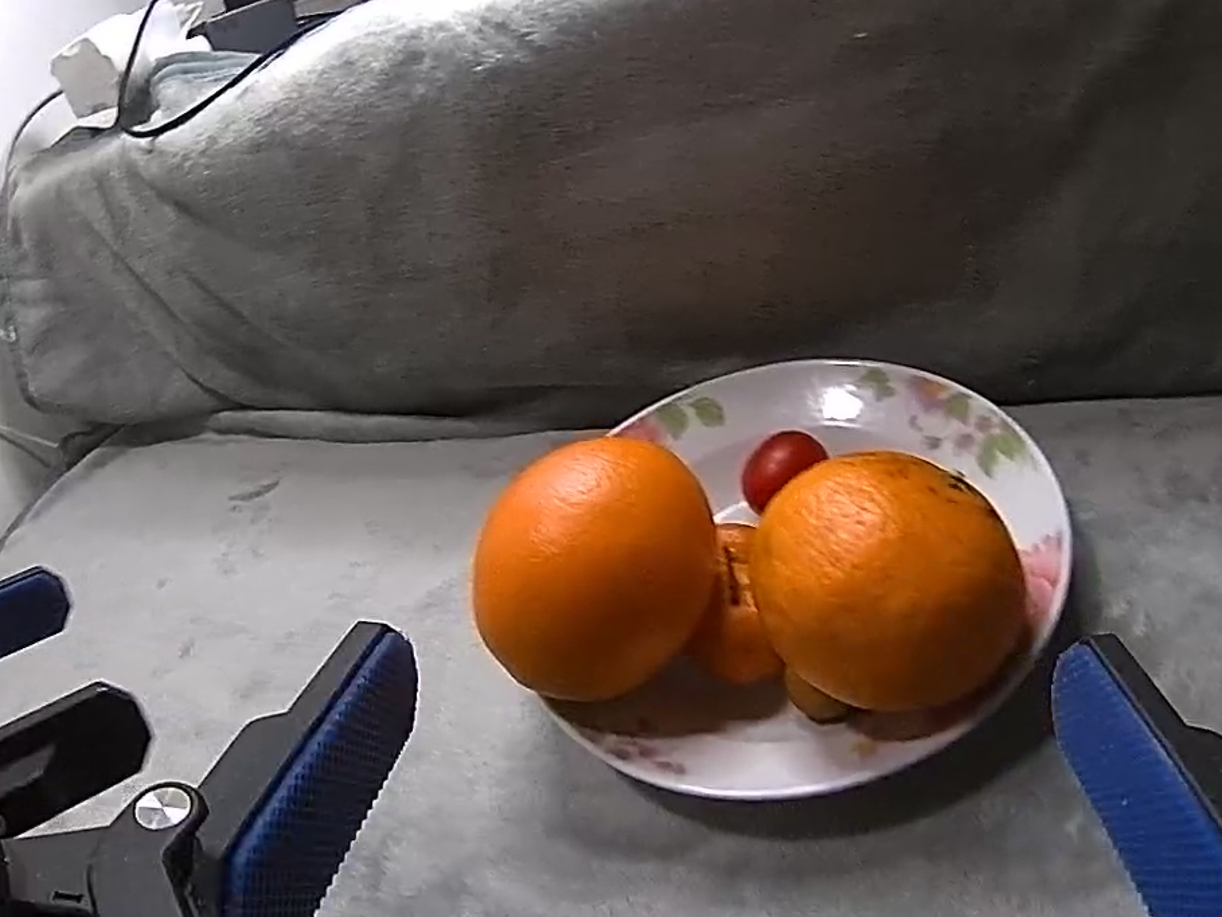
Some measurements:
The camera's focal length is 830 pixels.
Checking: how far is the plate from my camera right now, in cm?

22.4 cm

Jaw opening for the orange at (592, 576), in cm?

6.4 cm

Depth to the orange at (592, 576), please. Measure in cm.

20.1 cm

I want to know how far the grey blanket at (1041, 151) is from the camera. Measure in cm.

26.4 cm

